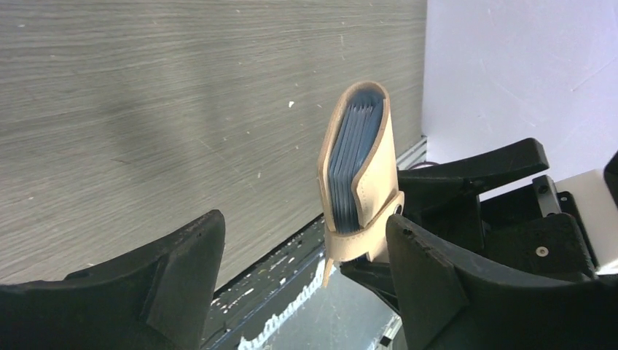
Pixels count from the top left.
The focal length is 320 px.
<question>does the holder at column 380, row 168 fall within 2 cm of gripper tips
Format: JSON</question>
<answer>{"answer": false}</answer>
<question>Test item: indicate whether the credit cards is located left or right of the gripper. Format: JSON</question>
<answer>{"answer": "right"}</answer>
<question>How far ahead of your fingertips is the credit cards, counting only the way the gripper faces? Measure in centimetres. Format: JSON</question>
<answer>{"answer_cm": 1.3}</answer>
